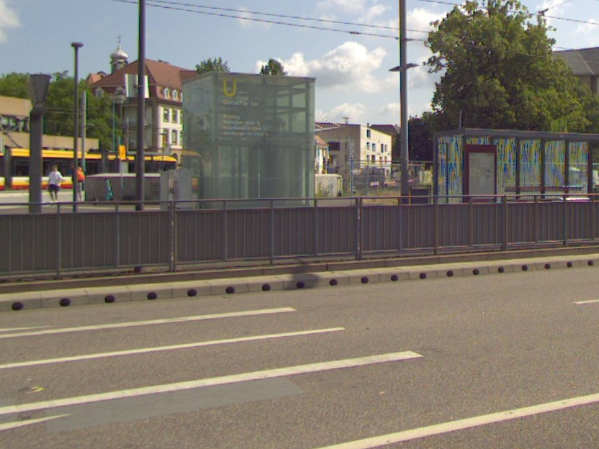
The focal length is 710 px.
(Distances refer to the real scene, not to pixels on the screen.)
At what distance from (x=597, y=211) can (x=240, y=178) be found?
37.7 feet

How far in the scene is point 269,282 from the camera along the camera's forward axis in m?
10.0

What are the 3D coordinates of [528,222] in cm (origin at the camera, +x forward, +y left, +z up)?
(1241, -414, 1)

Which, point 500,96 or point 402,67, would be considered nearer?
point 402,67

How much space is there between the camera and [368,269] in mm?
10587

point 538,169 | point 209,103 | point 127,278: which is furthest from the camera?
point 538,169

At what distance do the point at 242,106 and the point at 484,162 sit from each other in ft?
29.2

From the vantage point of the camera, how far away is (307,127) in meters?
22.7

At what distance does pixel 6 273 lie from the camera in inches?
376

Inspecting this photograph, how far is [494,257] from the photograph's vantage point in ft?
38.4

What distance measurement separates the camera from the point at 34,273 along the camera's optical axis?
9651 mm

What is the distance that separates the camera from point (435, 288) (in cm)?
931

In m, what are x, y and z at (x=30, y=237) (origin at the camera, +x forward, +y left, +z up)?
(9.51, 3.32, -0.13)

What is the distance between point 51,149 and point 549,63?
50978mm

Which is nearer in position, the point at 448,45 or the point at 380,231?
the point at 380,231

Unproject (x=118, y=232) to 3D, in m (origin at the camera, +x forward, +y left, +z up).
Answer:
(9.89, 2.36, -0.07)

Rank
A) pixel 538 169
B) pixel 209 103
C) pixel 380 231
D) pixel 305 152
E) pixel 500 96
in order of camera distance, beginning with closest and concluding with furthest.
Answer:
pixel 380 231 → pixel 209 103 → pixel 305 152 → pixel 538 169 → pixel 500 96

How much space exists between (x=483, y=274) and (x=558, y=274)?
1178 millimetres

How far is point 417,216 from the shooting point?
38.0 feet

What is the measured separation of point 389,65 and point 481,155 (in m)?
4.52

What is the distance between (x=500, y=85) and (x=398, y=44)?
2013 inches

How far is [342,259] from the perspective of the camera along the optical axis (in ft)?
36.0

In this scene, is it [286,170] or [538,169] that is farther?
[538,169]
